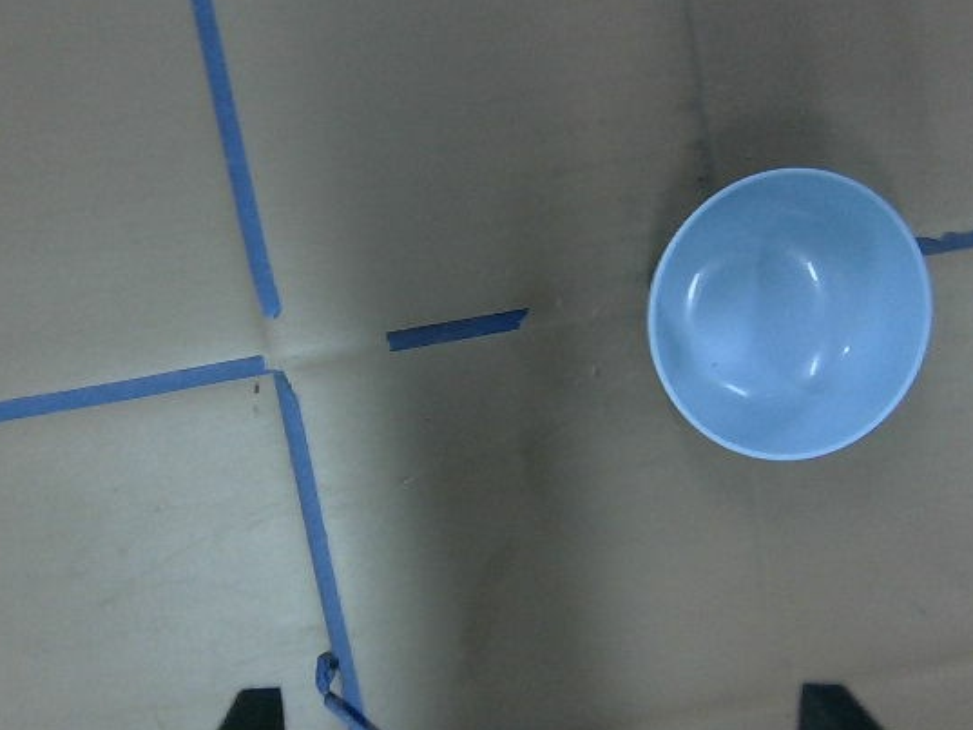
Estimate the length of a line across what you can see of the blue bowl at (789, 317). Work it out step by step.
True span ~ 13.3 cm
Edge pixels: (789, 169), (789, 459)
Span in pixels = 459 - 169 = 290 px
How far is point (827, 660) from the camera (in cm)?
46.9
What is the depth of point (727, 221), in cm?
40.1
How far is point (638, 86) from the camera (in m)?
0.420
